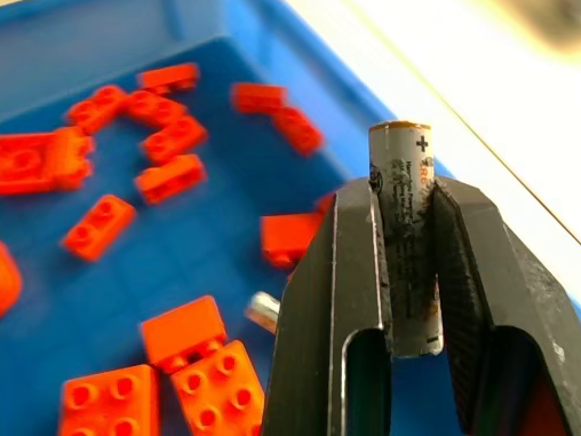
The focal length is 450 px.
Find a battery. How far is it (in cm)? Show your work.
Pixel: (406, 236)
Endpoints: (400, 121), (410, 358)
Size in the image = √((410 - 400)² + (358 - 121)²) = 237 px
Real size ≈ 4.7 cm
Depth = focal length · real size / size in the image = 450 · 4.7 / 237 = 8.9 cm
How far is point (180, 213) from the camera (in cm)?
23.3
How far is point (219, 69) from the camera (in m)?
0.285
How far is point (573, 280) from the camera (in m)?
0.249
